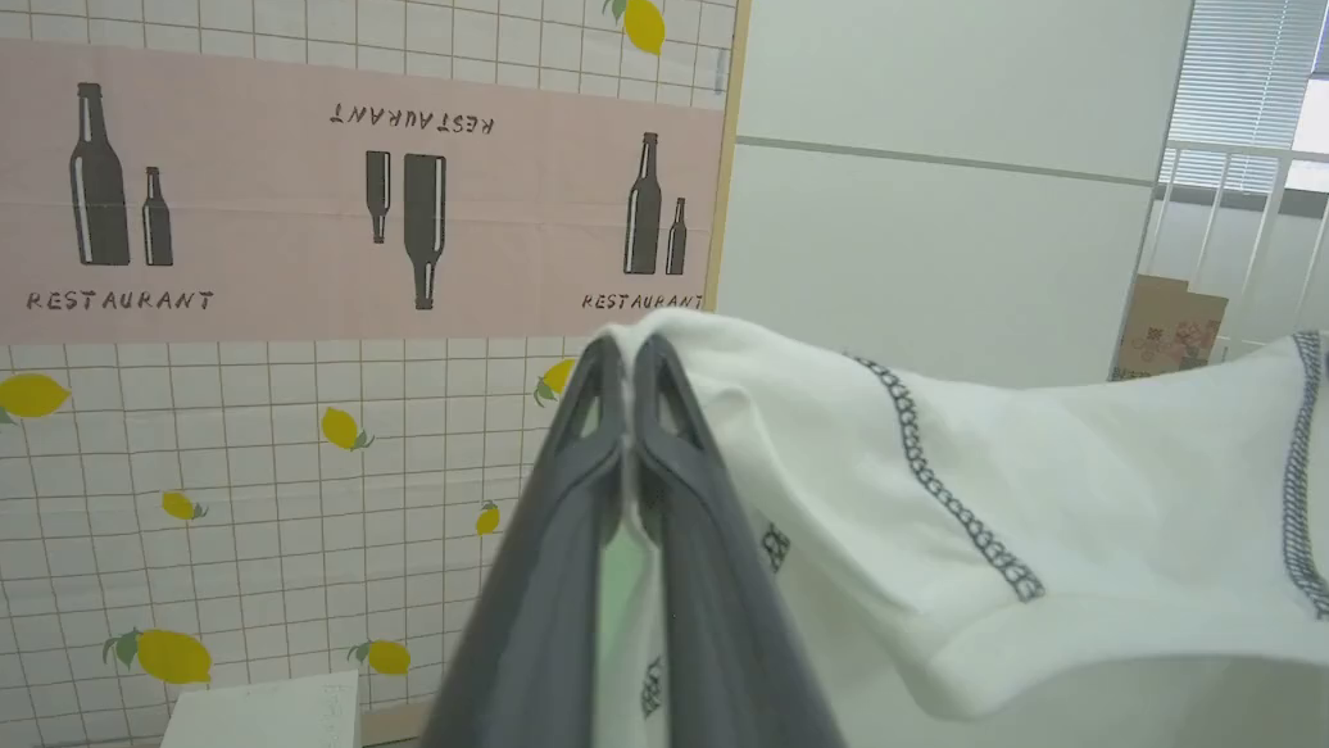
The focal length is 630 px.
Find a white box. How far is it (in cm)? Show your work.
Position in the image: (261, 733)
Edges: (166, 732), (363, 732)
Span in pixels = 363 - 166 = 197 px
Physical span ≈ 23.6 cm
Distance from the camera = focal length · physical span / span in pixels = 630 · 23.6 / 197 = 75.5 cm
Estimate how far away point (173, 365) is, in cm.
68.6
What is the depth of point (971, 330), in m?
1.309
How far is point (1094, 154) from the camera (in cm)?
130.7
